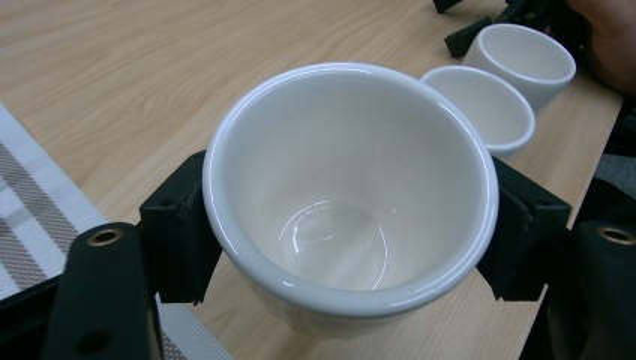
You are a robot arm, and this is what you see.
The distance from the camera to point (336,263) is 113 millimeters.
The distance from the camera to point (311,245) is 117 millimeters.
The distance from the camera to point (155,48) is 279 millimeters.
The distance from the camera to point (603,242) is 67 millimeters.
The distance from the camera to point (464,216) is 81 millimeters.
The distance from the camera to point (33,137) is 215 millimeters.
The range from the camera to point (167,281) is 78 millimeters.
